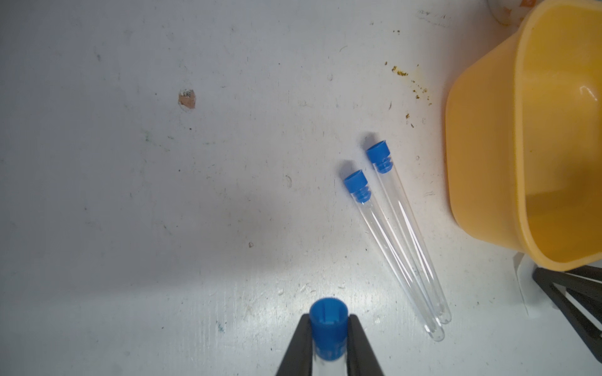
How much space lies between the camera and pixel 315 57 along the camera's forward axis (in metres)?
0.15

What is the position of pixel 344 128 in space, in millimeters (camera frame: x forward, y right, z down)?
(163, 22, -51)

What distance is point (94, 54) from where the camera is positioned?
0.393 feet

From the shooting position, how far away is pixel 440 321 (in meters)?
0.20

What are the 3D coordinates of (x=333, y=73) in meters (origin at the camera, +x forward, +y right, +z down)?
(0.159, 0.013, -0.089)

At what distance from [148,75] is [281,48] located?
0.09 meters

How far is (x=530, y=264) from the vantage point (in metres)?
0.23

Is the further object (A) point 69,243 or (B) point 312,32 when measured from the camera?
(B) point 312,32

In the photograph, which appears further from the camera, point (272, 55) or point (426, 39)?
point (426, 39)

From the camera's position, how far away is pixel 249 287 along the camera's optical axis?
0.15m

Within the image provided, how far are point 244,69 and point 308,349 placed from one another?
6.09 inches

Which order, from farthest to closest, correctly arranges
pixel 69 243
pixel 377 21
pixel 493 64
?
1. pixel 377 21
2. pixel 493 64
3. pixel 69 243

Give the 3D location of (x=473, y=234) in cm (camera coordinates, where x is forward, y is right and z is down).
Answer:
(18.3, 13.5, 2.8)

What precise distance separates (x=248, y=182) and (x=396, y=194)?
117 mm

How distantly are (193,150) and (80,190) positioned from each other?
0.06m

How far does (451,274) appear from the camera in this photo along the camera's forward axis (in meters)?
0.20

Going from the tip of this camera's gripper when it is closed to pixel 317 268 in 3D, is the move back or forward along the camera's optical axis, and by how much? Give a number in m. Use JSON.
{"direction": "forward", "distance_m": 0.066}

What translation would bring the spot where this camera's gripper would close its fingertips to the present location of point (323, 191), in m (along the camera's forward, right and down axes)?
(0.065, 0.005, -0.056)

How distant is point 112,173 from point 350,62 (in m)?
0.17

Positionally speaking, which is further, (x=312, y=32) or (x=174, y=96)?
(x=312, y=32)

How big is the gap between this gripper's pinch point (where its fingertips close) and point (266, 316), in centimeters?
7.3

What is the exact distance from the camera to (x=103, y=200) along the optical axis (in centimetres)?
12.3

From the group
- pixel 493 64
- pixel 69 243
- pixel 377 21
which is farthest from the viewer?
pixel 377 21

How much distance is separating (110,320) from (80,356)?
0.90 inches

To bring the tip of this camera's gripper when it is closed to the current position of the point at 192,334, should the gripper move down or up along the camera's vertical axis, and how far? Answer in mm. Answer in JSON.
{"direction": "down", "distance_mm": 33}

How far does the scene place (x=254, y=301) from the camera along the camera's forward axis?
0.489 feet

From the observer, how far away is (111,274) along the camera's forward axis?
12.5 cm
